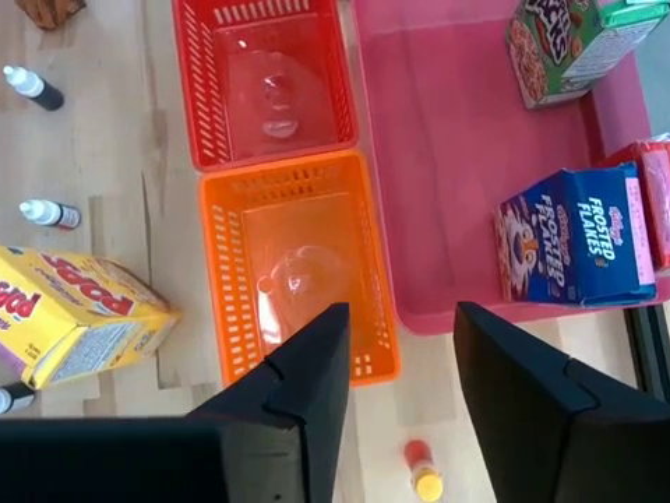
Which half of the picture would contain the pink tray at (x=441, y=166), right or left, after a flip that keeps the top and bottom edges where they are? left
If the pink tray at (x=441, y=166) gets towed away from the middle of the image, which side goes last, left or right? left
